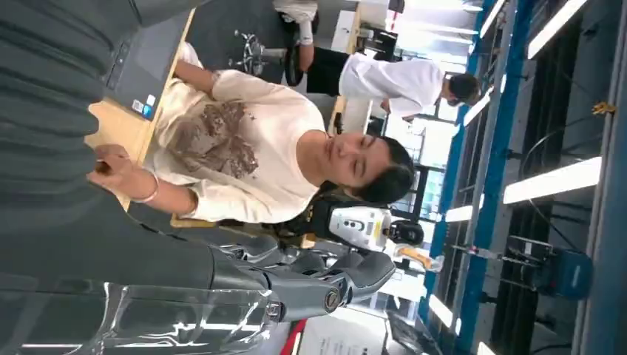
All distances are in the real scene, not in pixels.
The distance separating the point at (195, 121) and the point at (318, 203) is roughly 1.36 meters.
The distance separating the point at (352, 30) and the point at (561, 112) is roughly 2.35 meters.
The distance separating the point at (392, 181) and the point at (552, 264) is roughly 1.61 meters.
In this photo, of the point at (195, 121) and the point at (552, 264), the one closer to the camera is the point at (195, 121).
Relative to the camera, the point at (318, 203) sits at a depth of 2.22 meters.
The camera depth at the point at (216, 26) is 2.07 meters.
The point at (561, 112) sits 3.26 meters from the camera.
